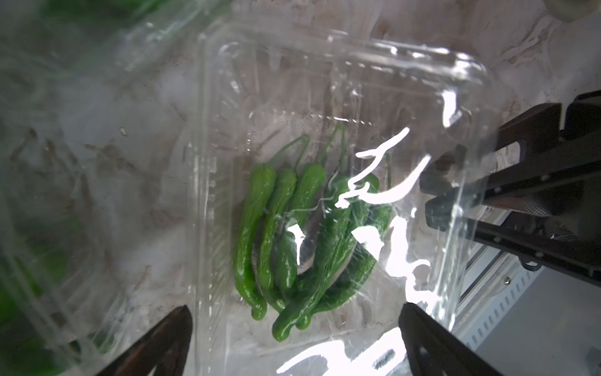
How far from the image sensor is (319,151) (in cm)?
15.6

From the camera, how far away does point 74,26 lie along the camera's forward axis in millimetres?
105

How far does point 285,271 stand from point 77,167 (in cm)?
13.1

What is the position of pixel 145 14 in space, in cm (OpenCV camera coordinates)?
(-8.1, -9.0, 11.3)

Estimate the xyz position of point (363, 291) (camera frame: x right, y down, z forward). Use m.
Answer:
(0.061, 0.085, 0.196)

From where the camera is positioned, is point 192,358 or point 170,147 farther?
point 192,358

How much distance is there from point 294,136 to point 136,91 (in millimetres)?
95

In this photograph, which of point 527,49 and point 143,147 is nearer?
point 143,147

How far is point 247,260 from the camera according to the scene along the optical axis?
14.0 centimetres

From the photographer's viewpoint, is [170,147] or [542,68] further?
[542,68]

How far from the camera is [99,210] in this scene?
12.2 cm

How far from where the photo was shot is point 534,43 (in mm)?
210

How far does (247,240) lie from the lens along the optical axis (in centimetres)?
13.8

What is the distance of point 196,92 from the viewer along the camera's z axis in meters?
0.127

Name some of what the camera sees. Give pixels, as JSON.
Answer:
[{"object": "clear crinkly plastic pack", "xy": [325, 81]}, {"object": "slim dark green peppers", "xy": [290, 237]}]

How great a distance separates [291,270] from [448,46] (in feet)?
0.703

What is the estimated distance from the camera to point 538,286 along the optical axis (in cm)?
29.0

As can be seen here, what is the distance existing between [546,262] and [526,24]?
23.1 centimetres
